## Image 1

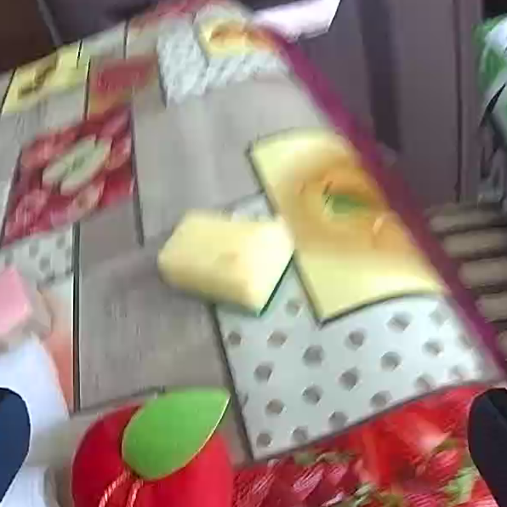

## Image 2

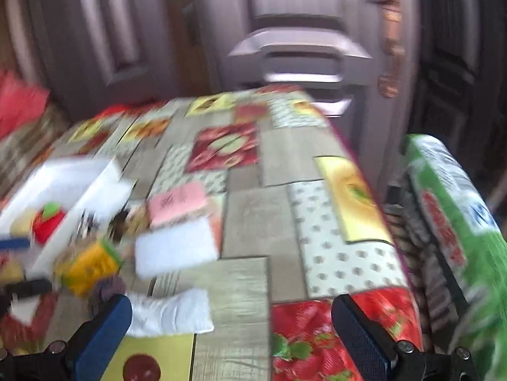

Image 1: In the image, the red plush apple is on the left.
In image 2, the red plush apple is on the left.
